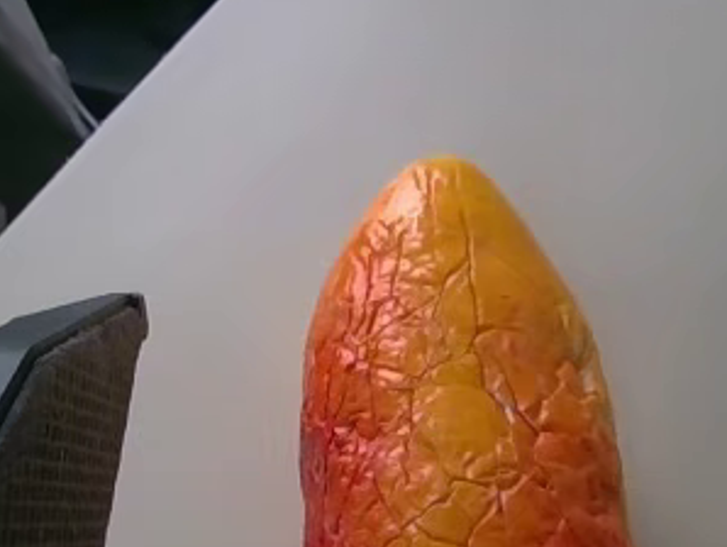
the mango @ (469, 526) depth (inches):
4.6
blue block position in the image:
not in view
